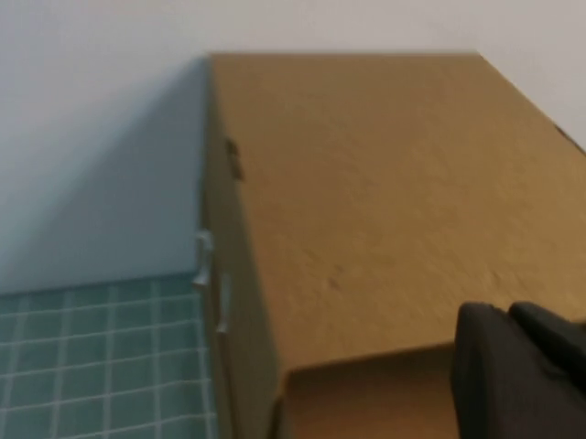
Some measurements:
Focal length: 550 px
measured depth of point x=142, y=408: 543 mm
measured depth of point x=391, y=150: 425 mm
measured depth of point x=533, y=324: 104 mm
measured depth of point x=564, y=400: 79 mm
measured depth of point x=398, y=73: 527 mm
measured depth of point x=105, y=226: 602 mm
